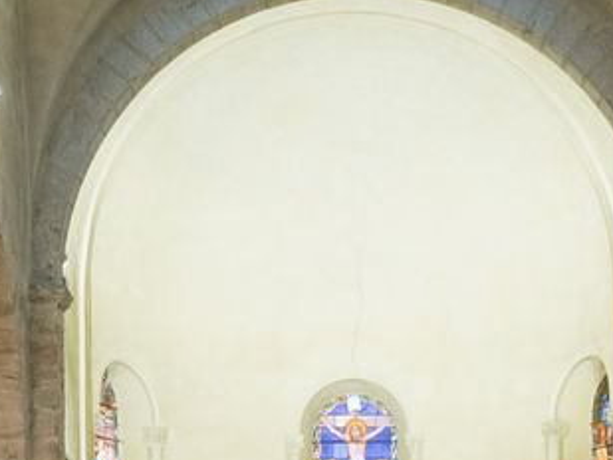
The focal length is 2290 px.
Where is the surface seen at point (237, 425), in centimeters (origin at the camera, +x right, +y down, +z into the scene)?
(-77, 217, 2547)

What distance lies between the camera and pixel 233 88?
24587 millimetres

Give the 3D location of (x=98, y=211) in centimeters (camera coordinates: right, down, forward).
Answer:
(-210, -19, 2320)

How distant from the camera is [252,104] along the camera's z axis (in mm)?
24738

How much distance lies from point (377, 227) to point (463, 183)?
109cm

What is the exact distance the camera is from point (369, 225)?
25.5 meters

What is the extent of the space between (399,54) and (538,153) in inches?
72.5

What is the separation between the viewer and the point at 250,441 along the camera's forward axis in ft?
83.7

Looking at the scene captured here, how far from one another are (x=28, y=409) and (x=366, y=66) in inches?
272

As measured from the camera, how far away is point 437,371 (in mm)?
25582

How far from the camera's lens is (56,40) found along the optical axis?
19.3m

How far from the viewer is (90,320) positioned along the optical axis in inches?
920

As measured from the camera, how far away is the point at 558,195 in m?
24.7

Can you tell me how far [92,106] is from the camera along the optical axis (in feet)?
65.3

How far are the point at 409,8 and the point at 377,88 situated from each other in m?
1.82

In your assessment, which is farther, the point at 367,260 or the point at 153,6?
the point at 367,260

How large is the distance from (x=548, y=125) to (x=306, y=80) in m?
2.65

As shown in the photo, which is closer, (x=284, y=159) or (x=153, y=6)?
(x=153, y=6)

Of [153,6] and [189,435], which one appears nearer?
[153,6]

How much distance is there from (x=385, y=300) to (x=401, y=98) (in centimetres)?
234

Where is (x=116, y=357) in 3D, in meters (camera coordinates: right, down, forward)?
(-2.04, 1.37, 24.63)
